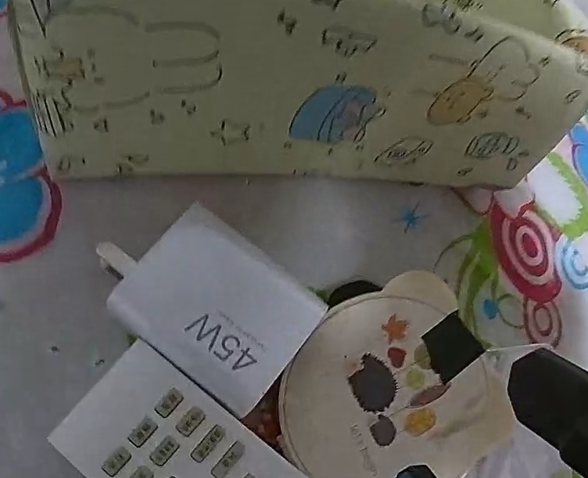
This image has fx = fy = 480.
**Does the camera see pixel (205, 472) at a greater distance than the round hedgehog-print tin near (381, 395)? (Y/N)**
N

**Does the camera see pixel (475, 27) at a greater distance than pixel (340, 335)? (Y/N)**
N

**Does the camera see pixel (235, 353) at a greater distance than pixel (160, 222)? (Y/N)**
N

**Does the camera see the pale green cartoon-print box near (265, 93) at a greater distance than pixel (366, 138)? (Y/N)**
N

